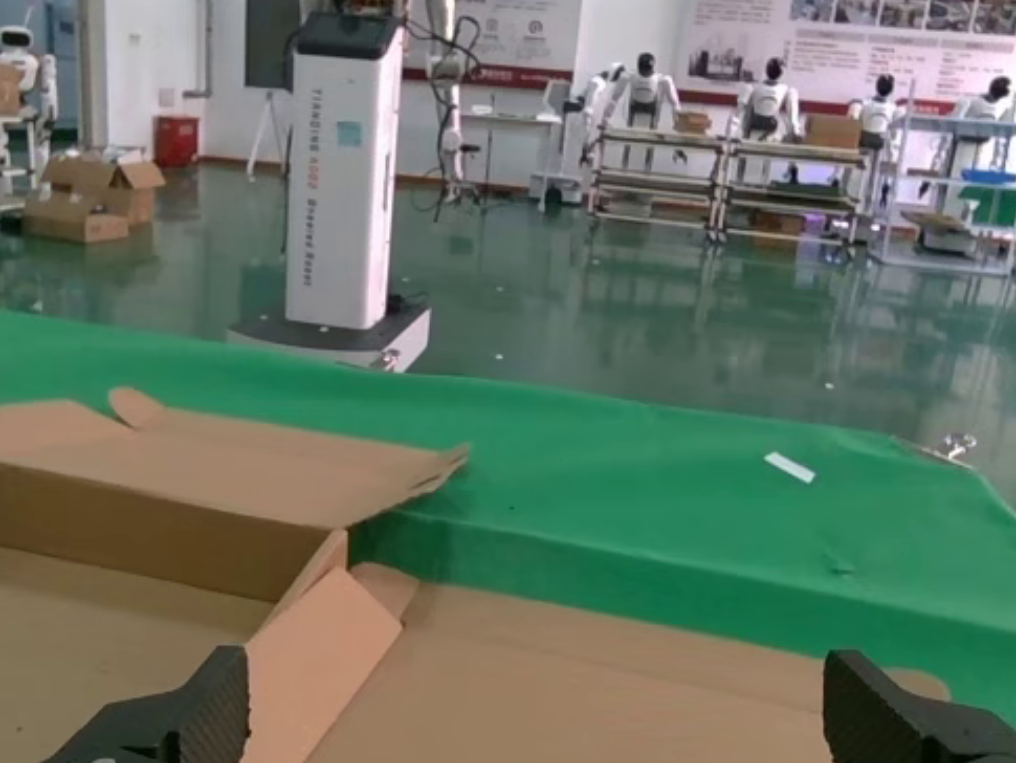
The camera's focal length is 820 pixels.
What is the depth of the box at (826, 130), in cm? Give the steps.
True span ≈ 35.2 cm
Opposite edges: (808, 128), (860, 134)
Span in the image = √((860 - 808)² + (134 - 128)²) = 52 px
Distance from the camera = focal length · true span / span in the image = 820 · 35.2 / 52 = 555.1 cm
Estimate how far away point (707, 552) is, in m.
0.53
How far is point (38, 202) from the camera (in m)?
4.78
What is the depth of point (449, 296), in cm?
410.9
